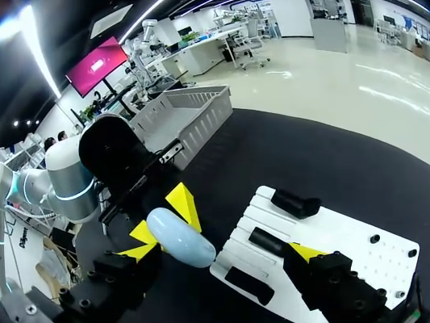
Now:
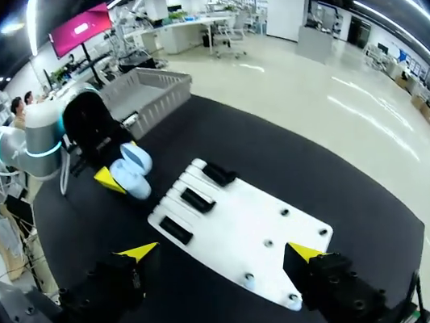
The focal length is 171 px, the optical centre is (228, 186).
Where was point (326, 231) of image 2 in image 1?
[415, 251]
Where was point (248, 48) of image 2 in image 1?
[269, 54]
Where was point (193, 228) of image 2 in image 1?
[270, 279]
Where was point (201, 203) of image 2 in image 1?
[277, 244]
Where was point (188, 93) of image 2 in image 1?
[229, 107]
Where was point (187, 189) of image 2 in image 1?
[257, 228]
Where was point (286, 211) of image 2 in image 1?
[377, 237]
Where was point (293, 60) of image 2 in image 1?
[316, 57]
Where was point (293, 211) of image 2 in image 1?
[383, 236]
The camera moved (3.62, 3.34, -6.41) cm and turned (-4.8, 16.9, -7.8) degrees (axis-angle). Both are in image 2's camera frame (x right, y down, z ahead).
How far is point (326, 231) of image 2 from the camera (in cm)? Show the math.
In image 1: (415, 251)
Lens distortion: too large to triangulate
Depth: about 25.6 cm
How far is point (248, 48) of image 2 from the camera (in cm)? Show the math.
In image 1: (269, 54)
Lens distortion: too large to triangulate
Depth: about 265.4 cm
